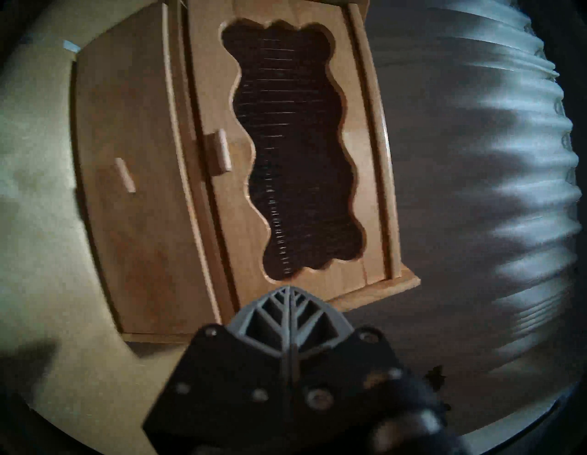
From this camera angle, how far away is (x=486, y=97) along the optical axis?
98.2 cm

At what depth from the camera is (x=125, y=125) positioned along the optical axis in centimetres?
20.2

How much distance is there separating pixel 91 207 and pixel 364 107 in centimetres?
34.3

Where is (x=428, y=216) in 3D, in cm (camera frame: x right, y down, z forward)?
(72.5, -5.0, 111.2)

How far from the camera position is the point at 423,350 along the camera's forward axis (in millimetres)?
1271

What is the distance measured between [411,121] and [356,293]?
3.555ft

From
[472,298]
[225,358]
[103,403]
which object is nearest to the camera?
[225,358]

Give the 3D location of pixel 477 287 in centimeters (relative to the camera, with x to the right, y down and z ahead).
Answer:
(114.3, 38.0, 119.7)

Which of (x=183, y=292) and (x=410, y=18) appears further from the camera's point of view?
(x=410, y=18)

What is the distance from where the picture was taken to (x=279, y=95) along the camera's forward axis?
23.6 centimetres

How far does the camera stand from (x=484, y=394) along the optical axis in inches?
53.80

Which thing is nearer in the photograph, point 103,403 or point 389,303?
point 103,403

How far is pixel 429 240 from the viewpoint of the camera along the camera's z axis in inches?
44.76

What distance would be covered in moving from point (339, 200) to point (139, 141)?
0.738 ft

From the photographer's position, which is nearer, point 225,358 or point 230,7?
point 225,358

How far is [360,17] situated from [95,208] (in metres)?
0.405

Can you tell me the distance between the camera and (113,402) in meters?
0.210

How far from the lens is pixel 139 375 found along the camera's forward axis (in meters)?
0.269

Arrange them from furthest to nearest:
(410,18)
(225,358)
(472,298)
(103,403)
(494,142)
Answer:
1. (472,298)
2. (494,142)
3. (410,18)
4. (103,403)
5. (225,358)

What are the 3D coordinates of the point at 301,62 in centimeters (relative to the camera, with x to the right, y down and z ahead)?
(1.3, -18.8, 23.8)

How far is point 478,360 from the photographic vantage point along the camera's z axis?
1.312 meters

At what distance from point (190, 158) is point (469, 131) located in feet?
4.573

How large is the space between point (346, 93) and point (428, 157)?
103.8 centimetres
